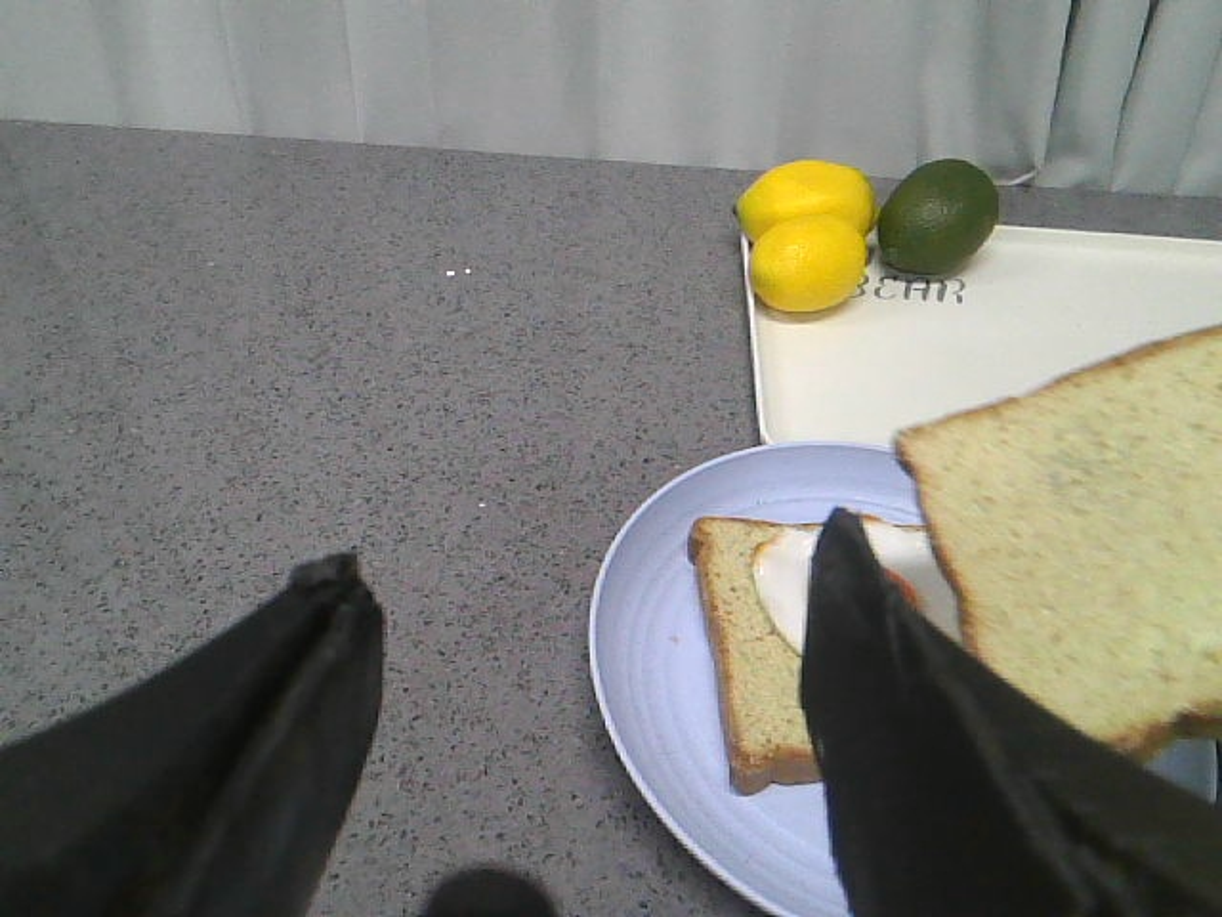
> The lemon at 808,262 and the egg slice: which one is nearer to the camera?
egg slice
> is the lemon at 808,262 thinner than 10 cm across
yes
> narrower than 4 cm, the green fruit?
no
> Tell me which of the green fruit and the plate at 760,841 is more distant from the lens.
green fruit
